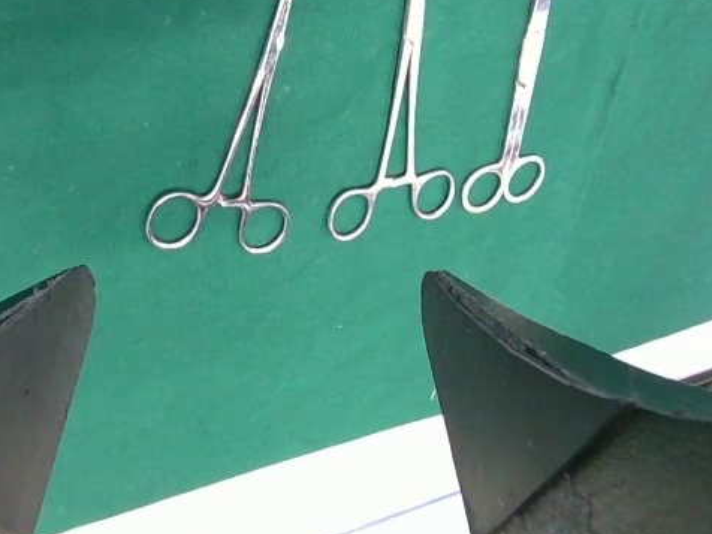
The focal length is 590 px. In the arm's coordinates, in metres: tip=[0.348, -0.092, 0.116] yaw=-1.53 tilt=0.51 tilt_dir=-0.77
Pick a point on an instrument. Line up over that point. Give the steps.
Instrument: pixel (214, 198)
Going straight down, the gripper lands at: (175, 132)
Offset right in the image ≈ 0.015 m
Offset up in the image ≈ -0.033 m
Image right, in the arm's axes = (cos(yaw), sin(yaw)) = (cos(-1.53), sin(-1.53)) = (0.041, -0.999)
Image up, in the arm's axes = (-sin(yaw), cos(yaw)) = (0.999, 0.041)
Move = offset right × image right + offset up × image up = 0.015 × (0.041, -0.999) + (-0.033) × (0.999, 0.041) = (-0.032, -0.016) m
New position = tip + move = (0.348, -0.092) + (-0.032, -0.016) = (0.316, -0.108) m
Distance to move = √((-0.032)² + (-0.016)²) = 0.036 m
Lined up before moving (within 0.02 m)? 0.036 ≥ 0.02, so no
